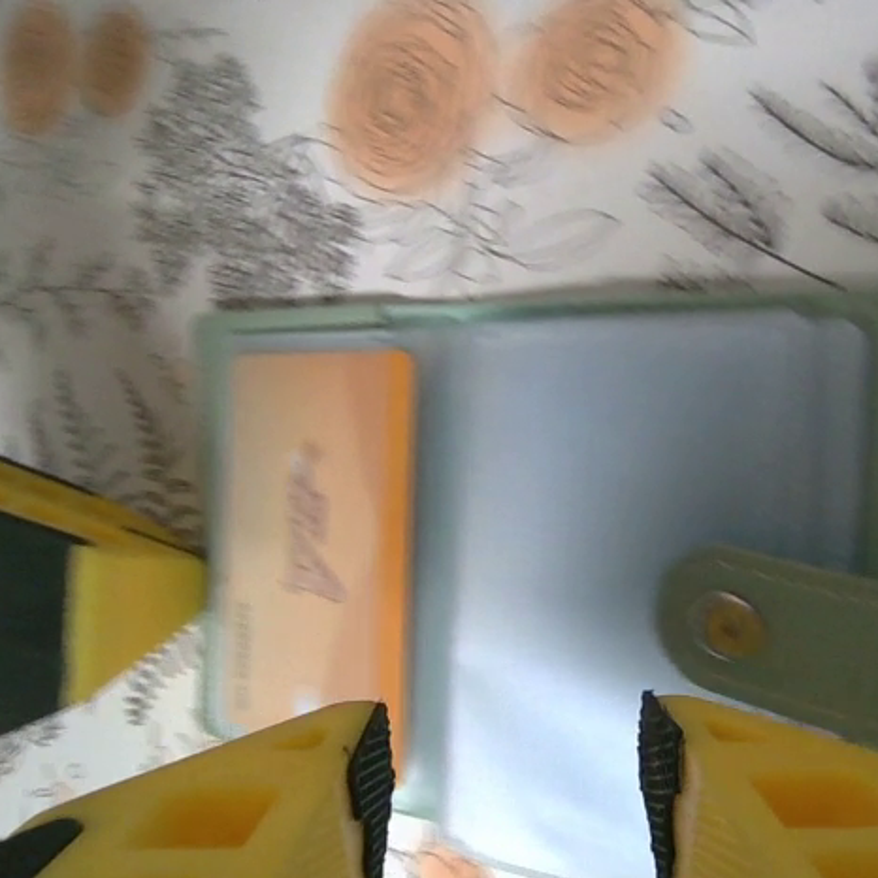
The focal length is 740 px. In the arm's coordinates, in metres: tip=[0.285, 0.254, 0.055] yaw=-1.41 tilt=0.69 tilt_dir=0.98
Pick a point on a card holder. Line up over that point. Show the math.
Card holder: pixel (615, 509)
Going straight down, the gripper lands at: (637, 654)
Offset right in the image ≈ -0.003 m
Offset up in the image ≈ 0.026 m
Image right, in the arm's axes = (cos(yaw), sin(yaw)) = (cos(-1.41), sin(-1.41)) = (0.160, -0.987)
Image up, in the arm's axes = (-sin(yaw), cos(yaw)) = (0.987, 0.160)
Move = offset right · image right + offset up · image up = -0.003 · (0.160, -0.987) + 0.026 · (0.987, 0.160) = (0.025, 0.007) m
Goal = tip + move = (0.285, 0.254) + (0.025, 0.007) = (0.310, 0.261) m
Distance to move = √(0.025² + 0.007²) = 0.026 m
Lined up already (within 0.02 m)? 0.026 ≥ 0.02, so no
